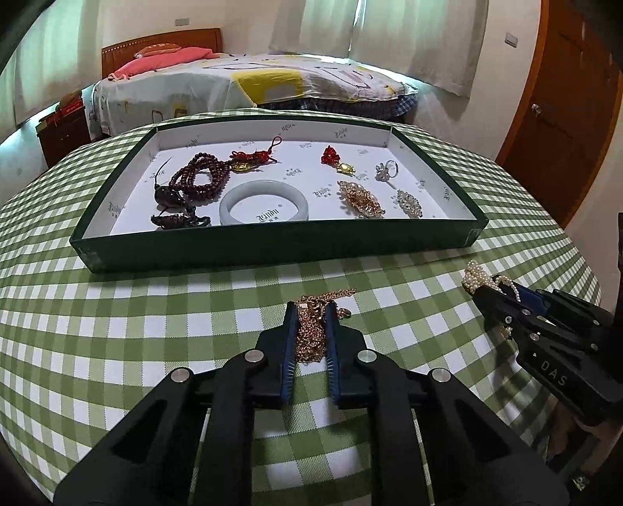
How much more remote from the camera is the spot at [483, 122] than the red knot charm at [331, 156]?
[A] 87.5cm [B] 171.0cm
A
How much more remote from the camera is the silver brooch at [409, 202] than the green checked tablecloth at [116, 331]?
[A] 6.5cm [B] 3.8cm [C] 11.0cm
C
How much more remote from the camera is the gold brooch at [360, 199] than the tray at [272, 245]?
[A] 3.8cm [B] 6.0cm
B
How much more remote from the camera is the spot at [462, 116] than the spot at [439, 319]?
[A] 105.6cm [B] 179.5cm
A
How much more remote from the camera is the spot at [476, 222] than the spot at [191, 229]?
[A] 4.9cm [B] 10.4cm
A
For this image, determine the depth of the spot at [306, 383].
[A] 16.0cm [B] 10.6cm
B
